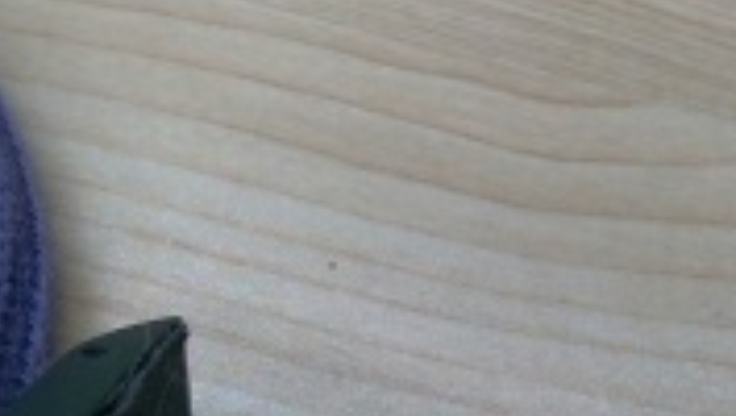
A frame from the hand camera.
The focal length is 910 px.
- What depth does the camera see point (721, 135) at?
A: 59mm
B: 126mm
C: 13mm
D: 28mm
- B: 126mm
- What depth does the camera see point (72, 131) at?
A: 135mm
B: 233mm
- A: 135mm
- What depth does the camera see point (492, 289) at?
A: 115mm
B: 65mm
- A: 115mm
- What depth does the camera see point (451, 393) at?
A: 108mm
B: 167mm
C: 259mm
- A: 108mm
